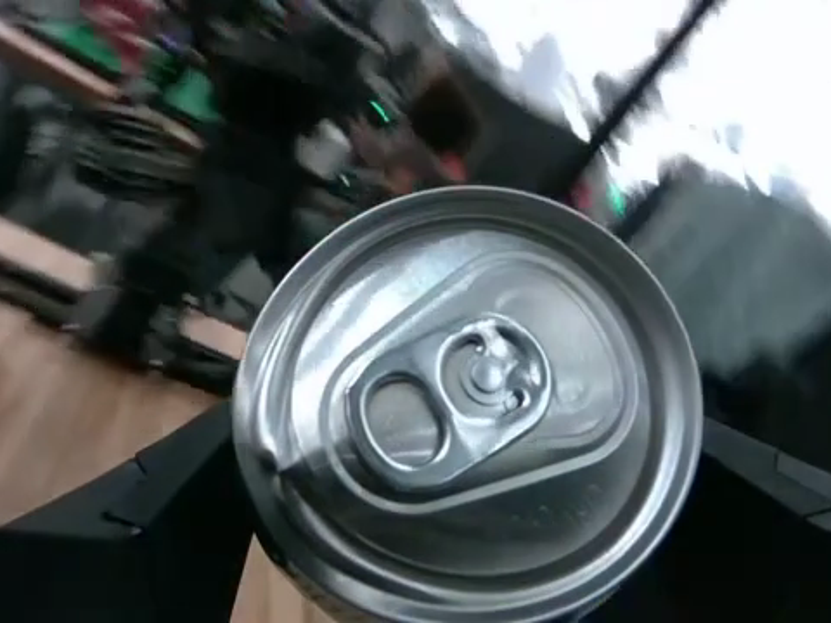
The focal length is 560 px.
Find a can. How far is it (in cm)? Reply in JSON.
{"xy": [471, 409], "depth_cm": 7.7}
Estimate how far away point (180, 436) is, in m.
0.08
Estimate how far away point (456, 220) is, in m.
0.09
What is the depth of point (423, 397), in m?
0.08
